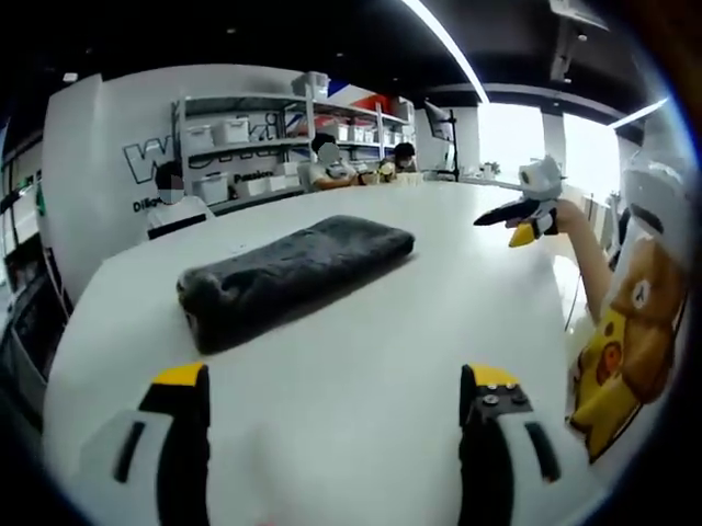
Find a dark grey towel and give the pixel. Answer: x=291, y=279
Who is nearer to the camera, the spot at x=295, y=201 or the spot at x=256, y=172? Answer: spot at x=295, y=201
